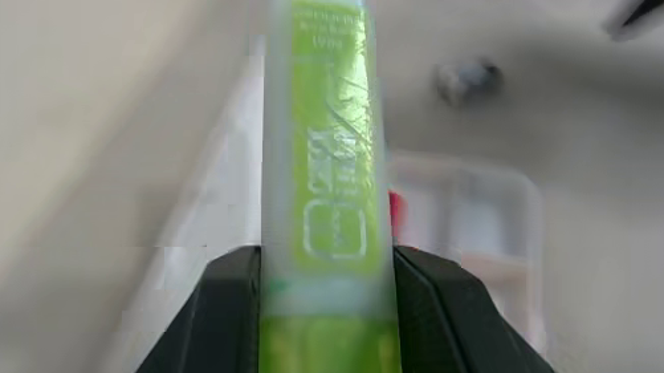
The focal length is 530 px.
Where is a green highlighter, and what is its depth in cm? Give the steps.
Location: (325, 254)
Edges: (263, 263), (392, 263)
Apparent size = 392 - 263 = 129 px
Physical size ≈ 2.3 cm
Distance = focal length × physical size / apparent size = 530 × 2.3 / 129 = 9.4 cm
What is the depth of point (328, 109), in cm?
10.5
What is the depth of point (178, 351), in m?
0.066
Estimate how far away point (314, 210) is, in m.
0.094
